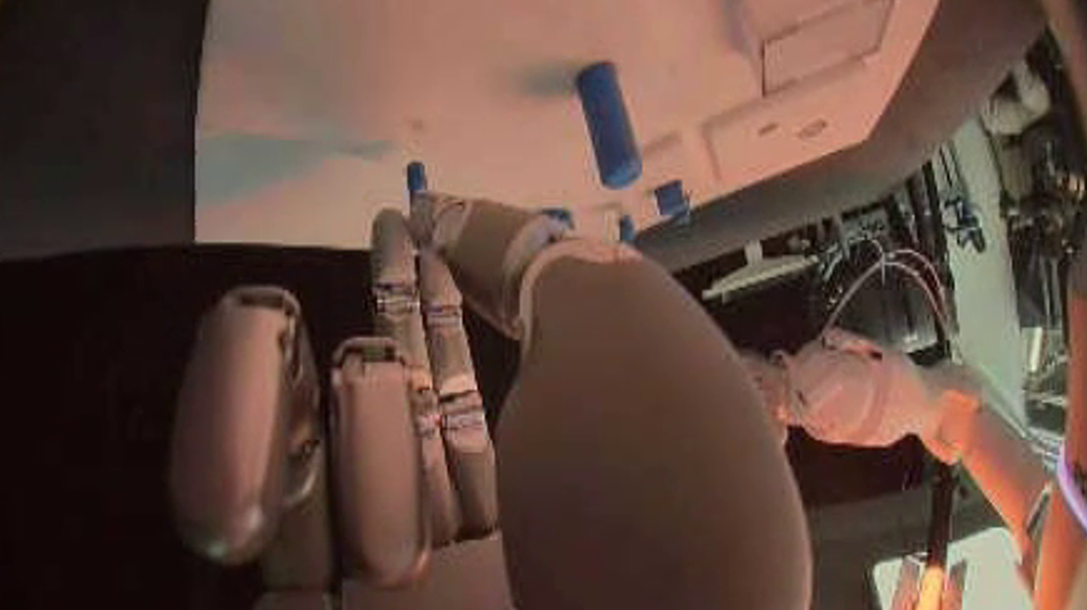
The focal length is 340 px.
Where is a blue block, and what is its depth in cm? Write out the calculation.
Position in the image: (610, 133)
Endpoints: (594, 66), (624, 185)
Apparent size = sqrt((624 - 594)**2 + (185 - 66)**2) = 123 px
Actual size ~ 4.2 cm
Distance = focal length * actual size / apparent size = 340 * 4.2 / 123 = 11.6 cm
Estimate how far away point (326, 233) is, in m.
0.197
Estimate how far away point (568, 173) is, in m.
0.209
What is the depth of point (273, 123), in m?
0.099
